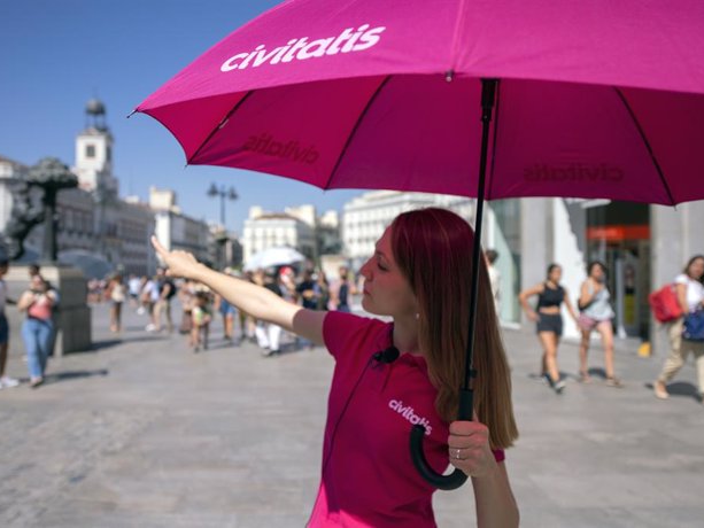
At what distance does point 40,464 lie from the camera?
5.62m

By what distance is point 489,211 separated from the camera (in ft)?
74.8

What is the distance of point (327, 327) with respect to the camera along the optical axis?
6.99 ft

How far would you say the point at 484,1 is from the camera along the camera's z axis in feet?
4.92

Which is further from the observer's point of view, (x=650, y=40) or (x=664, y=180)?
(x=664, y=180)

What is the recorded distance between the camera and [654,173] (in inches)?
102

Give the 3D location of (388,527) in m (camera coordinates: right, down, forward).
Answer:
(0.09, 0.63, 1.70)

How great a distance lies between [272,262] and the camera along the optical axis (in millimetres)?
18870

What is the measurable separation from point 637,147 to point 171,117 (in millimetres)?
1635

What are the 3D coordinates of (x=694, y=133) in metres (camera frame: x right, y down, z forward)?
(1.14, -0.44, 2.38)

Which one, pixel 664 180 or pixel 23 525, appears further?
pixel 23 525

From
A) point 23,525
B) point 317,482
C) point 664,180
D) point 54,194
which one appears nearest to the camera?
point 664,180

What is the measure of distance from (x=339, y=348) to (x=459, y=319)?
1.39 feet

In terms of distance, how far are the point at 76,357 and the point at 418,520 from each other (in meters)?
12.6

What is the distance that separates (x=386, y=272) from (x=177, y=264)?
900 millimetres

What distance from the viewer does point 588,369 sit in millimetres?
11306

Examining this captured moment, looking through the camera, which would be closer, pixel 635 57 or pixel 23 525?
pixel 635 57

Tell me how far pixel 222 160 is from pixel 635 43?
1557mm

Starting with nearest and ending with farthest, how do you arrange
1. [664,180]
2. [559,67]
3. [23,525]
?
[559,67]
[664,180]
[23,525]

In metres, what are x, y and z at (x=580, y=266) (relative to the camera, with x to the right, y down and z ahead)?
(5.23, 0.07, 16.33)

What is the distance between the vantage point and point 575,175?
8.58 ft

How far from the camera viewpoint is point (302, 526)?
14.0 feet

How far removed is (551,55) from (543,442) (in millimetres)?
5482
